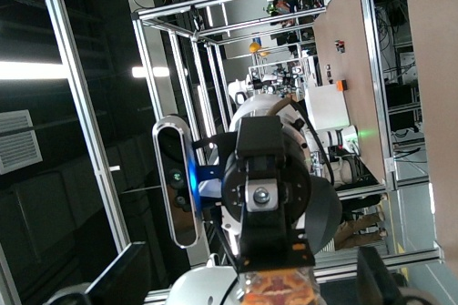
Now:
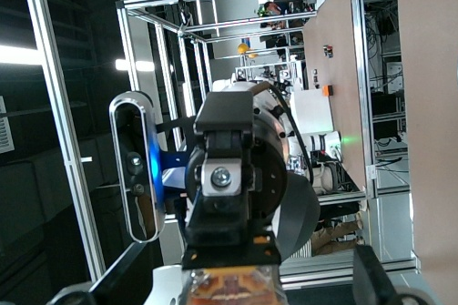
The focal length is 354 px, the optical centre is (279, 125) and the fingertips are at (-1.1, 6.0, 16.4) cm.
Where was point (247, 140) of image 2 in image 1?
[280, 163]
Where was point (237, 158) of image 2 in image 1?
[273, 179]
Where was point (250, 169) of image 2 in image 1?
[284, 186]
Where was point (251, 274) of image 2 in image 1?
[293, 275]
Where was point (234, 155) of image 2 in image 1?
[270, 176]
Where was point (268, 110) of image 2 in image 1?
[290, 123]
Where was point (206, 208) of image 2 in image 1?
[250, 222]
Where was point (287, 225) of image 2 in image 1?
[312, 224]
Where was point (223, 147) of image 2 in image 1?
[260, 170]
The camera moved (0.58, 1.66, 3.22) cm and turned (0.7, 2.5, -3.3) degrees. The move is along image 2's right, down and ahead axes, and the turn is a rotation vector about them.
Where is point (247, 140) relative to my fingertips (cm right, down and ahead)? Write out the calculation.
Same point in image 1: (280, 163)
Lens distortion: small
Corrected for the turn = (280, 163) rotated by (-0.7, -2.5, 3.3) degrees = (262, 167)
Parallax in y = 167 - 140 = 27 px
Pixels from centre = 167 - 125 = 42 px
Depth = (focal length * move down - pixels from centre * move ahead) / parallax = (354 * 1.66 - 42 * 3.22) / 27 = (587.64 - 135.24) / 27 = 452.4 / 27 = 16.8 cm
Right of the camera = (x - centre x) * depth / focal length = (247 - 279) * 16.8 / 354 = -1.5 cm
Down from the camera = (y - centre y) * depth / focal length = (140 - 125) * 16.8 / 354 = 0.7 cm
From the fingertips = (right, down, depth) - fingertips = (-1.5, 0.7, 16.8) - (-1.1, 6.0, 16.4) = (-0.4, -5.3, 0.4) cm
Would the fingertips close on that exact spot? no
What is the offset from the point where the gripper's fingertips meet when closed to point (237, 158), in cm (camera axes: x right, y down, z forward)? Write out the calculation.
Same point in image 1: (273, 179)
Lens distortion: small
Corrected for the turn = (273, 179) rotated by (-0.7, -2.5, 3.3) degrees = (254, 183)
Parallax in y = 183 - 158 = 25 px
Pixels from centre = 183 - 125 = 58 px
Depth = (focal length * move down - pixels from centre * move ahead) / parallax = (354 * 1.66 - 58 * 3.22) / 25 = (587.64 - 186.76) / 25 = 400.88 / 25 = 16.0 cm
Right of the camera = (x - centre x) * depth / focal length = (237 - 279) * 16.0 / 354 = -1.9 cm
Down from the camera = (y - centre y) * depth / focal length = (158 - 125) * 16.0 / 354 = 1.5 cm
From the fingertips = (right, down, depth) - fingertips = (-1.9, 1.5, 16.0) - (-1.1, 6.0, 16.4) = (-0.8, -4.5, -0.4) cm
Would the fingertips close on that exact spot? no
